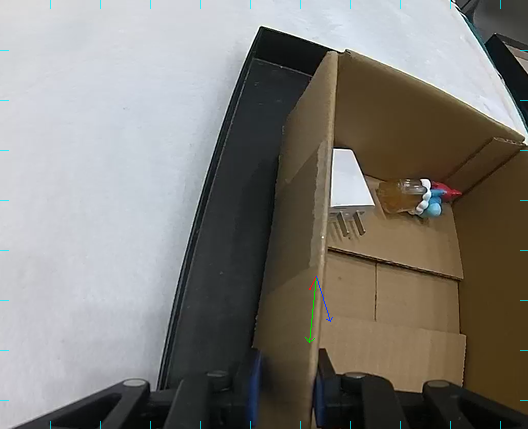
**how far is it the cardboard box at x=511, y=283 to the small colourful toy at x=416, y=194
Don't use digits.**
Eight centimetres.

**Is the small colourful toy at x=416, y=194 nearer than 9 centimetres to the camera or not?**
No.

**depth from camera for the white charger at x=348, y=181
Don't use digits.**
Twenty-two centimetres.

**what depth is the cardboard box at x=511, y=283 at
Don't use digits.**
Eighteen centimetres.

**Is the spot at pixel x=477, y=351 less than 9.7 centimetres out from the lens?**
No.

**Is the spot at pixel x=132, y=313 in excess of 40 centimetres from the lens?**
No.

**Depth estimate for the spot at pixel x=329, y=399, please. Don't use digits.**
Nine centimetres.

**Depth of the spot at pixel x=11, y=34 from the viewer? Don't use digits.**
Twenty-four centimetres.

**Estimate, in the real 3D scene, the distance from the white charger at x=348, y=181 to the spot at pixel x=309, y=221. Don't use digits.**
Nine centimetres.

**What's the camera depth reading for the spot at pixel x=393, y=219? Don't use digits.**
Twenty-four centimetres.

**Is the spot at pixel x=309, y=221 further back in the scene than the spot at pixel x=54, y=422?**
Yes.

